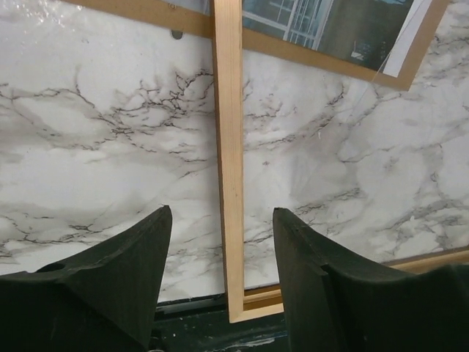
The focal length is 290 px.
The depth of the brown backing board near [157, 12] is 0.176 m.
